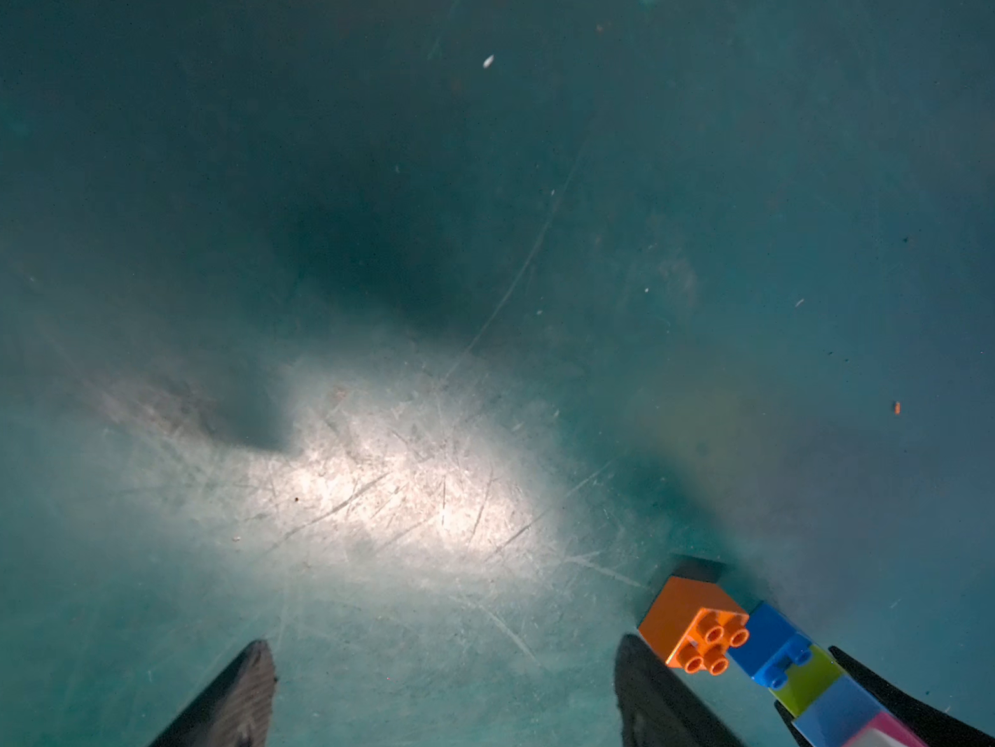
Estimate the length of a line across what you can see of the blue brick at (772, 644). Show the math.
Physical span ≈ 3.1 cm
Opposite edges: (746, 673), (791, 624)
Span in the image = √((791 - 746)² + (673 - 624)²) = 67 px
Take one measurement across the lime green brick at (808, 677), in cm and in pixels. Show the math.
Physical span ≈ 3.0 cm
Opposite edges: (781, 703), (830, 657)
Span in the image = √((830 - 781)² + (703 - 657)²) = 67 px
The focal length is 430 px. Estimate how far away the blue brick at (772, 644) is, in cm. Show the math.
Distance from the camera = focal length · physical span / span in the image = 430 · 3.1 / 67 = 19.9 cm
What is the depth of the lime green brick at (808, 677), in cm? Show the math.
Distance from the camera = focal length · physical span / span in the image = 430 · 3.0 / 67 = 19.3 cm
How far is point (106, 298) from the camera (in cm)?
10.3
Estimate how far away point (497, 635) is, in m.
0.180
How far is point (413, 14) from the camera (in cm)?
9.7
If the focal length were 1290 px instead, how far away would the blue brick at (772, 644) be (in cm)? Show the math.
Distance from the camera = focal length · physical span / span in the image = 1290 · 3.1 / 67 = 59.7 cm
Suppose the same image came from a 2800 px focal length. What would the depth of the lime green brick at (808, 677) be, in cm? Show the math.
Distance from the camera = focal length · physical span / span in the image = 2800 · 3.0 / 67 = 125.4 cm
